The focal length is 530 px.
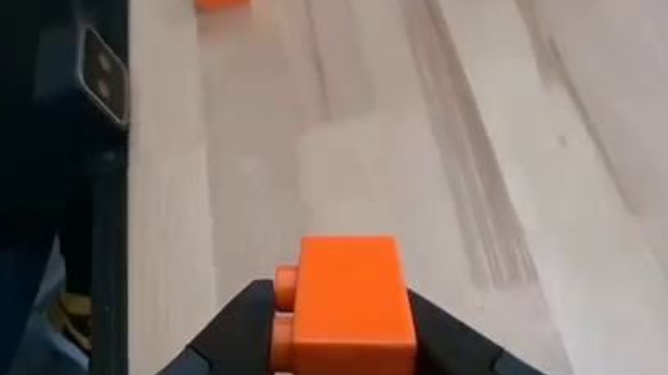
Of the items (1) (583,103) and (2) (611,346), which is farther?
(1) (583,103)

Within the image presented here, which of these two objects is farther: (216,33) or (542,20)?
(216,33)

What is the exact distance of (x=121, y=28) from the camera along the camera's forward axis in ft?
1.080

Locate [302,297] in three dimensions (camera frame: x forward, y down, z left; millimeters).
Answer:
(90, 19, 6)

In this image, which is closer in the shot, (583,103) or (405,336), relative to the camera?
(405,336)

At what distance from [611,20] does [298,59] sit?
16.1 cm

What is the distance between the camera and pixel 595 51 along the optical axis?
11.06 inches

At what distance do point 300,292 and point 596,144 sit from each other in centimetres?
21.1

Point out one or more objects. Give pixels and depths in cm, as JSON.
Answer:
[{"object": "small orange block", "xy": [349, 316], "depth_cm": 8.5}]

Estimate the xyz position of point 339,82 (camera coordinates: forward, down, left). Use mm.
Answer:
(290, -56, -2)

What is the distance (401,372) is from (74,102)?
226 mm

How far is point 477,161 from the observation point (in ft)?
0.852

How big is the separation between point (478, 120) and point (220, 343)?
0.723 ft

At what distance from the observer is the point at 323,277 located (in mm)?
95

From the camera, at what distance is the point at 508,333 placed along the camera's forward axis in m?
0.222

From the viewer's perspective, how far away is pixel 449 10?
30.4 centimetres

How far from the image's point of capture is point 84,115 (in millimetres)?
256

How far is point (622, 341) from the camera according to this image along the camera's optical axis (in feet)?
0.711
